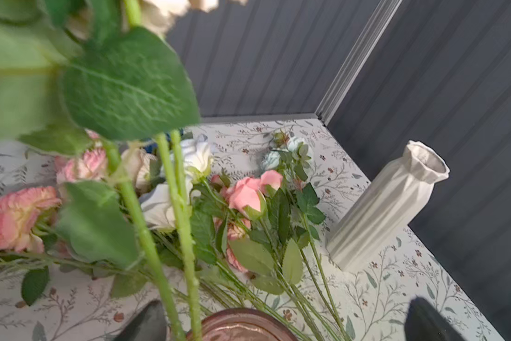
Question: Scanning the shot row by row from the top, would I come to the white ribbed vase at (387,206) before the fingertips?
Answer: Yes.

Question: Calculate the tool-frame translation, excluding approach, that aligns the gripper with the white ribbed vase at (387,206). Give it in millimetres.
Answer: In the gripper's own frame, pointing the fingers straight at the white ribbed vase at (387,206) calls for a shift of 160 millimetres right and 212 millimetres down.

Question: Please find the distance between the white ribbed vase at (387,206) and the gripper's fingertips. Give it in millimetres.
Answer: Around 416 millimetres to the white ribbed vase at (387,206).

